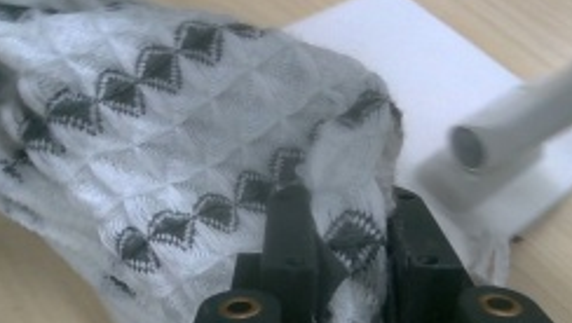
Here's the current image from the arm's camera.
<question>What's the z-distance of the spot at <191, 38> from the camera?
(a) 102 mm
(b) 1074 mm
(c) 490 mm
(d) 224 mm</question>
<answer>a</answer>
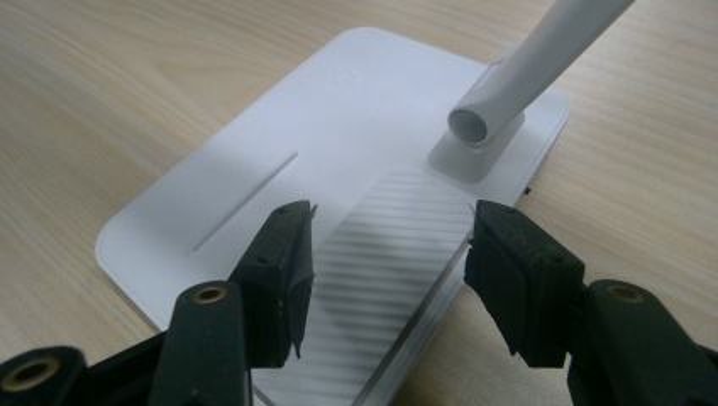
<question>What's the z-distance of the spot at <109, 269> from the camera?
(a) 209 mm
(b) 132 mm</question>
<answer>b</answer>
